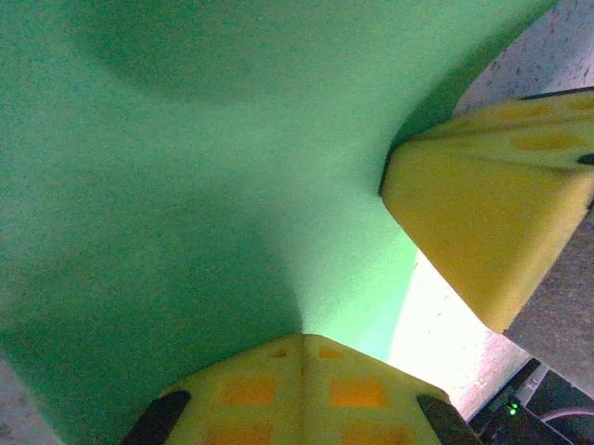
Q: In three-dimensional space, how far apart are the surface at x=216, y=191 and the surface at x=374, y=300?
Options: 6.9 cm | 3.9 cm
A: 6.9 cm
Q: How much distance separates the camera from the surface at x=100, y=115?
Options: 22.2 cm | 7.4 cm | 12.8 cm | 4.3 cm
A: 4.3 cm
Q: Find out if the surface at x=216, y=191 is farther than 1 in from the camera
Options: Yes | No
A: Yes
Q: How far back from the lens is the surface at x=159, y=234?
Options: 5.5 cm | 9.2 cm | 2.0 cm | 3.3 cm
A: 5.5 cm
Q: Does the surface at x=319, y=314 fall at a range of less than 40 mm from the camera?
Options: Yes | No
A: No
